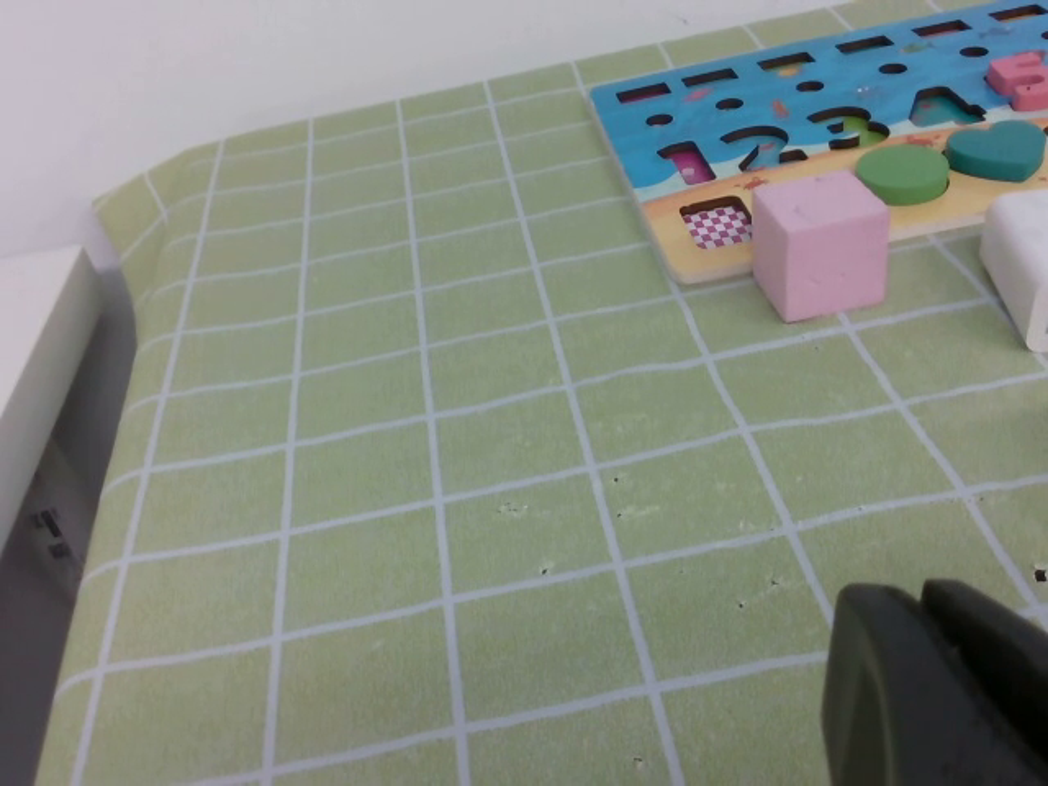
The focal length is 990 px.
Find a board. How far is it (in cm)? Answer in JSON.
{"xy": [704, 131], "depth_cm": 46.0}
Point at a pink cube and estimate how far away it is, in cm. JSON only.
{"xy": [821, 228], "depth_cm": 32.8}
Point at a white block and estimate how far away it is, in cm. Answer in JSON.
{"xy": [1012, 249], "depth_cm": 32.4}
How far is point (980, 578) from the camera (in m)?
0.257
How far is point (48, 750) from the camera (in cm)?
26.0
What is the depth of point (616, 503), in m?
0.297
